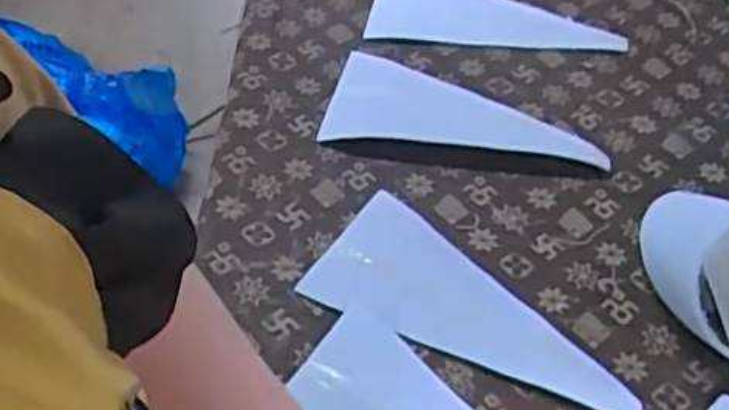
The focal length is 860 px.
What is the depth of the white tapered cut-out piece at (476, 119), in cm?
70.3
